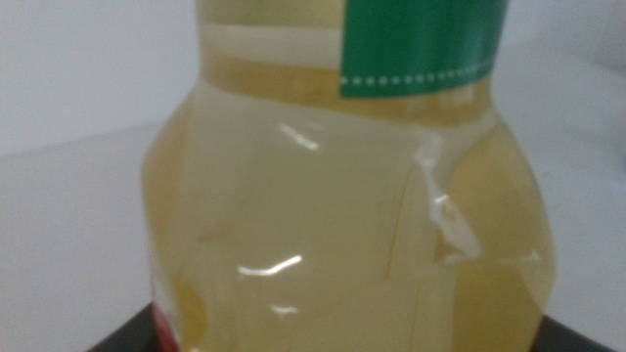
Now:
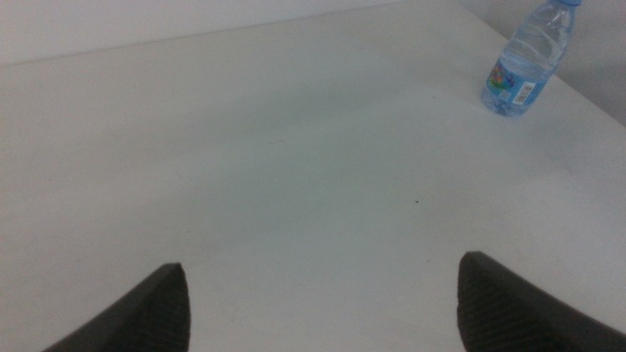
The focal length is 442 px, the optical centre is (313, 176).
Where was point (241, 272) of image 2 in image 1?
out of view
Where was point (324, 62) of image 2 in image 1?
[367, 144]
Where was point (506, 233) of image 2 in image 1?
out of view
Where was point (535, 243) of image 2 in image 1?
out of view
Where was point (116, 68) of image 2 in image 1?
[70, 171]
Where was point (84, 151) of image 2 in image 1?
out of view
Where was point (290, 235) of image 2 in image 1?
out of view
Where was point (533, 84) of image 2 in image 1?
out of view
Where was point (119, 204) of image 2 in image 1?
out of view
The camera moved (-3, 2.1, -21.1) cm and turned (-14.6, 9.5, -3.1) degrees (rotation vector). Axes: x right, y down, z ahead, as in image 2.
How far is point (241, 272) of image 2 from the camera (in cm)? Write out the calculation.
In image 1: out of view, so can't triangulate
Depth by eye ≈ 38.5 cm
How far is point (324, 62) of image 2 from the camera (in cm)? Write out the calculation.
In image 1: (367, 144)
Lens distortion: small
Corrected for the turn = (367, 144) rotated by (14.6, -9.5, 3.1) degrees = (299, 28)
Shift in y = 28 - 62 = -34 px
Pixels from centre = 28 - 176 = -148 px
Depth = (focal length · move down - pixels from centre · move ahead) / shift = (442 · 2.1 - (-148) · (-21.1)) / (-34) = (928.2 - 3122.8) / (-34) = -2194.6 / (-34) = 64.5 cm
